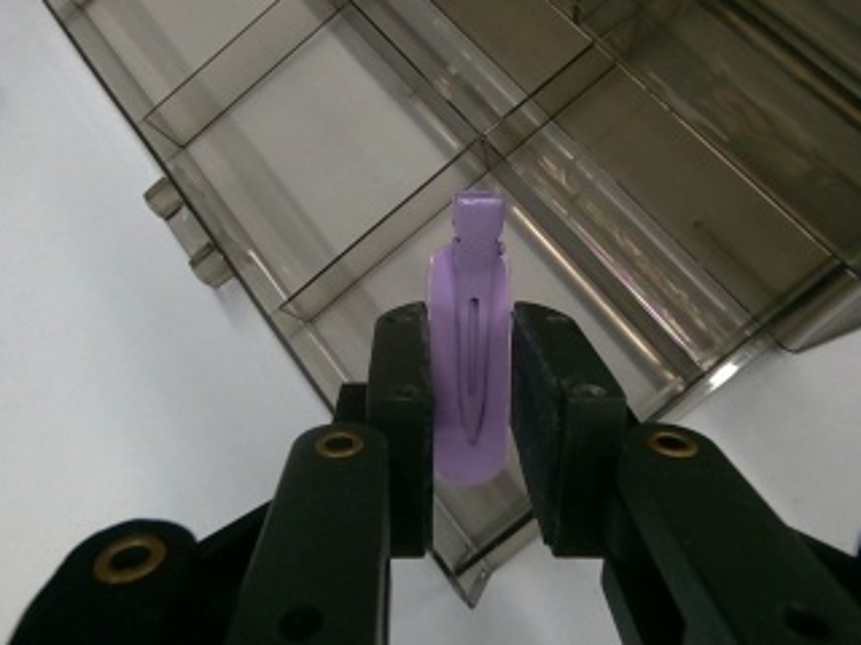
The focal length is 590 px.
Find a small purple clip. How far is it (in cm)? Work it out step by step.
Location: (469, 294)
Endpoints: (469, 192), (469, 482)
Span in pixels = 482 - 192 = 290 px
Actual span ≈ 4.6 cm
Depth = focal length · actual span / span in pixels = 590 · 4.6 / 290 = 9.4 cm
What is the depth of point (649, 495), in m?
0.062
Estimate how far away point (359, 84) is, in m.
0.170
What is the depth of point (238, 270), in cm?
13.7
